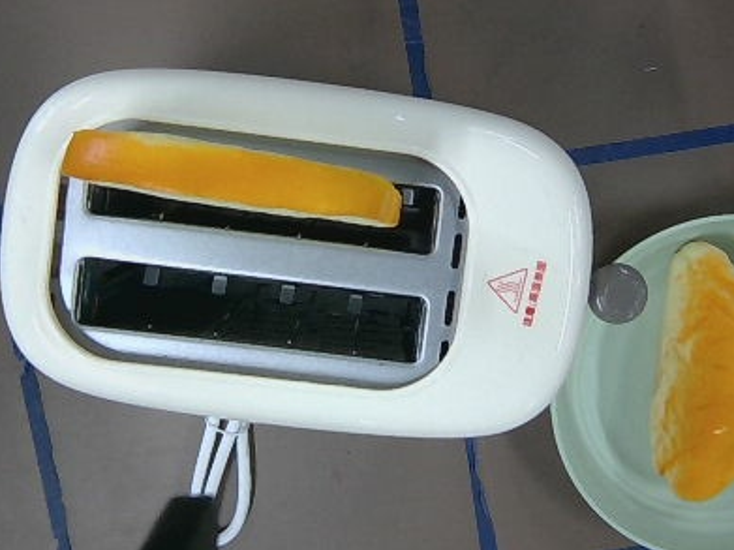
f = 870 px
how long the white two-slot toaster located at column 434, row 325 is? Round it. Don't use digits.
Twenty-two centimetres.
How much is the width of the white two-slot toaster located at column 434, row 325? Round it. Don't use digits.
Thirteen centimetres.
